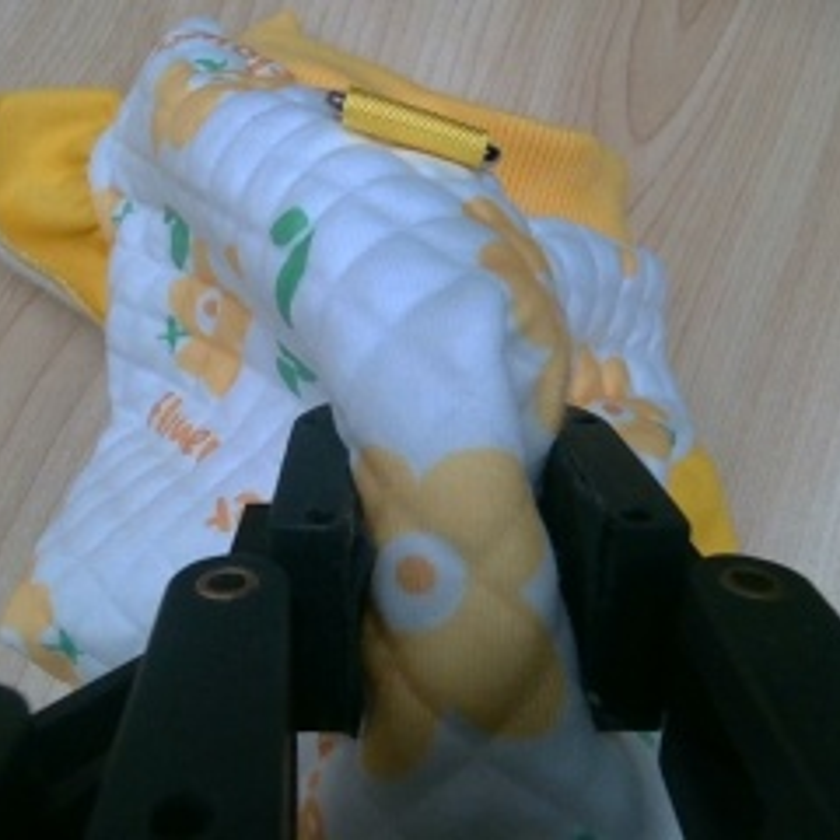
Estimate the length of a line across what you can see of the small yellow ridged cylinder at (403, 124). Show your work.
Actual size ≈ 2.2 cm
Edge pixels: (346, 107), (483, 149)
Size in pixels = √((483 − 346)² + (149 − 107)²) = 143 px
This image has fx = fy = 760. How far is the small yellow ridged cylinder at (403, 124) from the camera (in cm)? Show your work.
Depth = focal length × actual size ÷ size in pixels = 760 × 2.2 ÷ 143 = 11.7 cm
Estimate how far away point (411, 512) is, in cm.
8.3
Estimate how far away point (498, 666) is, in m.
0.078
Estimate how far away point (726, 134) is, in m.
0.201
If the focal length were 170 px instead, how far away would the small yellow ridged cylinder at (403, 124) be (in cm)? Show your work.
Depth = focal length × actual size ÷ size in pixels = 170 × 2.2 ÷ 143 = 2.6 cm
